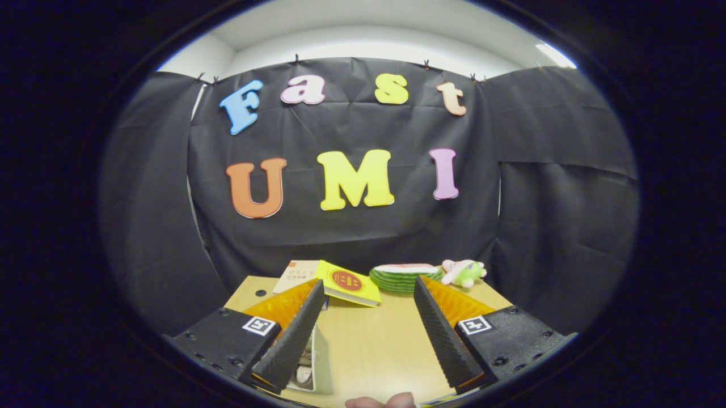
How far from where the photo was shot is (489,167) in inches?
35.23

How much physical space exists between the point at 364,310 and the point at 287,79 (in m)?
1.303

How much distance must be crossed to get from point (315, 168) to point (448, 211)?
0.712 m

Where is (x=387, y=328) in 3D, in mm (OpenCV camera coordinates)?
(62, 463, 464)

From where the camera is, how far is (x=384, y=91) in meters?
0.749

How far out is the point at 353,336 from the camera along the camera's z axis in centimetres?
42.8

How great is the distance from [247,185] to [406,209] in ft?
2.575

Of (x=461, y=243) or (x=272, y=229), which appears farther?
(x=461, y=243)

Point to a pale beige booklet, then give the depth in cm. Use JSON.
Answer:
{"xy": [298, 275], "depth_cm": 62.4}

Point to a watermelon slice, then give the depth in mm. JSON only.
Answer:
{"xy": [404, 277], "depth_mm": 617}

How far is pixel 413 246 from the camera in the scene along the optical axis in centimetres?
90.6

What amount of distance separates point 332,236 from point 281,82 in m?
0.984

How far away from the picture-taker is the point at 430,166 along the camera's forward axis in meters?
0.853

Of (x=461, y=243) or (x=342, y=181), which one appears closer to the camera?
(x=342, y=181)

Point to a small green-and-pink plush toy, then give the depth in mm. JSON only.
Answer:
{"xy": [463, 272], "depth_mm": 631}

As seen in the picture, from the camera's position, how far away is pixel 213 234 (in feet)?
2.348

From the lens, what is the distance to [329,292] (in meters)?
0.537

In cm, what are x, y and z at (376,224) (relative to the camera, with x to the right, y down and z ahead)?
(4.0, 9.7, 85.7)

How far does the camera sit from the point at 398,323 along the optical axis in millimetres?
487

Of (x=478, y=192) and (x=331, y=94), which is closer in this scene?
(x=331, y=94)

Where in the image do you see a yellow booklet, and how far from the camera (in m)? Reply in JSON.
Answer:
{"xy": [347, 284], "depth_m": 0.598}

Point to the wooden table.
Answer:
(374,345)
